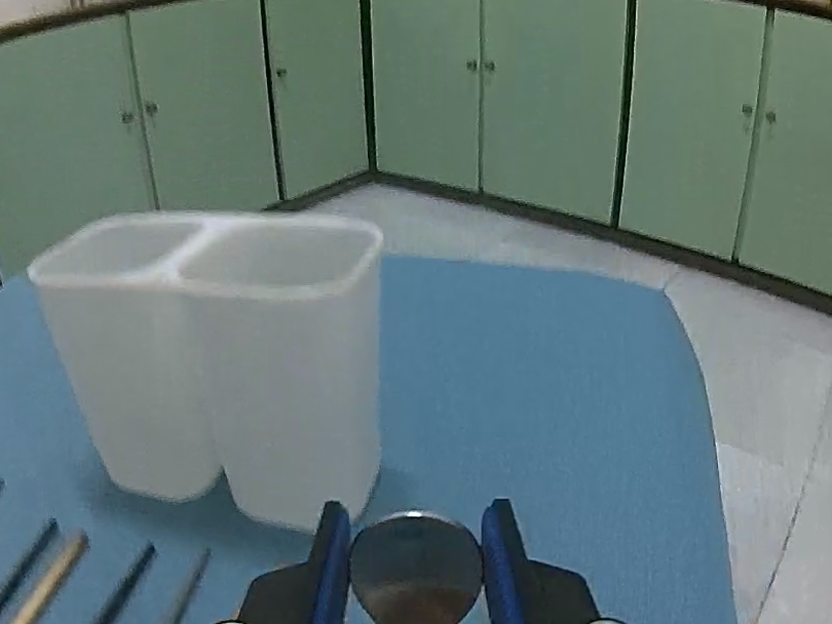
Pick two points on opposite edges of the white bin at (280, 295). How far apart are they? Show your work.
True size: about 13.8 cm
Opposite edges: (274, 522), (278, 215)
Size in pixels = sqrt((278 - 274)^2 + (522 - 215)^2) = 307 px
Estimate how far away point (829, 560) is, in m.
0.82
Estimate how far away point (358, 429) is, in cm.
25.8
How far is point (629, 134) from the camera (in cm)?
158.6
